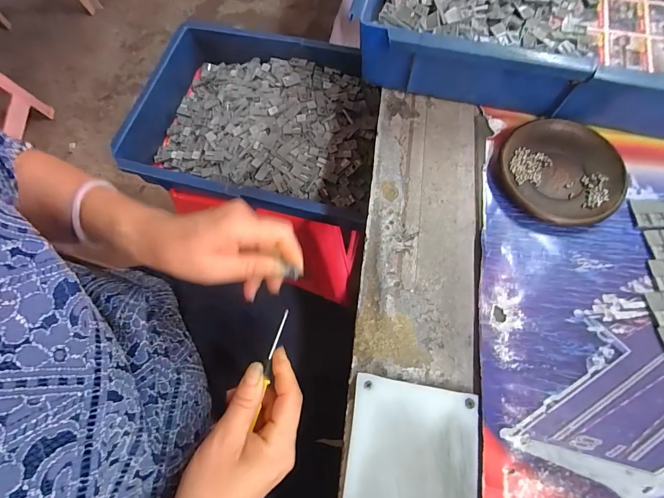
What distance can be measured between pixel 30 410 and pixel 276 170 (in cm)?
38.4

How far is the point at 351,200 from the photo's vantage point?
50.5 centimetres

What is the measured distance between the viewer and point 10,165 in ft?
0.97

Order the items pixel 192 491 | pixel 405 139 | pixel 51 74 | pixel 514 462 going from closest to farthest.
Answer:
pixel 192 491 < pixel 514 462 < pixel 405 139 < pixel 51 74

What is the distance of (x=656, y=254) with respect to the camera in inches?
12.07

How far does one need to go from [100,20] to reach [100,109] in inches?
22.21

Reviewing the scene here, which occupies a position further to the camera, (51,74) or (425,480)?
(51,74)

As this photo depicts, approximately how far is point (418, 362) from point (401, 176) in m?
0.18

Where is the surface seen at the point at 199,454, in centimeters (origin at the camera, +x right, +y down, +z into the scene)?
(-9.3, 14.4, 24.0)

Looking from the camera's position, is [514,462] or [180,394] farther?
[180,394]

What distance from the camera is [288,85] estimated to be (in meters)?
0.54

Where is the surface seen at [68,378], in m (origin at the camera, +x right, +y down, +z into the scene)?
(-0.159, 0.078, 0.207)

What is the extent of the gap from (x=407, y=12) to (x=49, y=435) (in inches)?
17.55

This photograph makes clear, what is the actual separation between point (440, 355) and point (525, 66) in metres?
0.26

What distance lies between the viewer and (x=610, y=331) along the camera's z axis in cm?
28.7

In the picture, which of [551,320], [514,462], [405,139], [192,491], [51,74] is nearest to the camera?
[192,491]

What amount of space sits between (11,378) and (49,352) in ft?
0.07

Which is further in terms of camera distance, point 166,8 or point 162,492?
point 166,8

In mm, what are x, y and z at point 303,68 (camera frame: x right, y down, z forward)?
(-47, -302, 574)

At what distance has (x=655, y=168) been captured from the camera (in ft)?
1.11

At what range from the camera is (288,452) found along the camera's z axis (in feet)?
0.80

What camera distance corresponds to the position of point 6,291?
190mm

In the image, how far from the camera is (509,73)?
0.31 meters
